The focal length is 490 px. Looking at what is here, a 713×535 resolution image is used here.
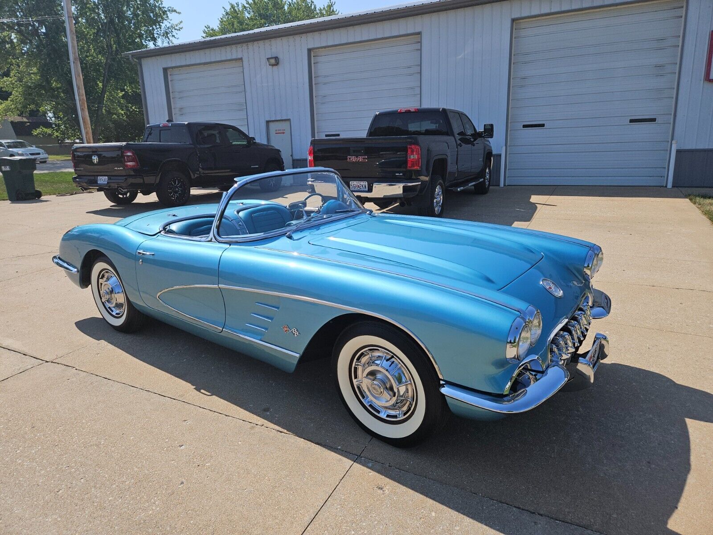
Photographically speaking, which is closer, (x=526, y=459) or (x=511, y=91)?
(x=526, y=459)

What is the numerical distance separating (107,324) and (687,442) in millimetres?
4346

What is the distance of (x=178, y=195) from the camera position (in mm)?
10703

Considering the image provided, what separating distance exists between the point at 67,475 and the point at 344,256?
1.78 metres

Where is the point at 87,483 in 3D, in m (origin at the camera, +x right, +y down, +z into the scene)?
(-1.30, 1.04, 2.36)

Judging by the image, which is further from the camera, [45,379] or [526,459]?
[45,379]

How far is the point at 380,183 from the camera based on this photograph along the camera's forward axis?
25.1 feet

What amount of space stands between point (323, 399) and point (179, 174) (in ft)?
29.0

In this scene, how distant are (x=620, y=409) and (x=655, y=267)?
330cm

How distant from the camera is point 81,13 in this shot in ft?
116

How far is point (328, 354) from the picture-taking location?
284 cm

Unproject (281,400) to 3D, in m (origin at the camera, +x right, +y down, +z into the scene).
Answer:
(-0.47, 0.83, 3.07)

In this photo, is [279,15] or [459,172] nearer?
[459,172]

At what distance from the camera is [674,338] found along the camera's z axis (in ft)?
12.1

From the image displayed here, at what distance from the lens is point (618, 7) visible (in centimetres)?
1148

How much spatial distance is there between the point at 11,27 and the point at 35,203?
1165 inches

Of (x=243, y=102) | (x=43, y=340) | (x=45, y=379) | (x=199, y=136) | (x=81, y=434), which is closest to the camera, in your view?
(x=81, y=434)

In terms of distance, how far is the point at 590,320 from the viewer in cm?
286

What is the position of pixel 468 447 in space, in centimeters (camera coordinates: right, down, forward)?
(58, 93, 254)

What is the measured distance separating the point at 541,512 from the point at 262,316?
1711 millimetres

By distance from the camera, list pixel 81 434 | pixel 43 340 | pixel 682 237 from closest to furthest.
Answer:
pixel 81 434 → pixel 43 340 → pixel 682 237

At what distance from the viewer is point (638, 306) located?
4.35 meters

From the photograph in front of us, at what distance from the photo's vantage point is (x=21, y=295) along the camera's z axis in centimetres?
527
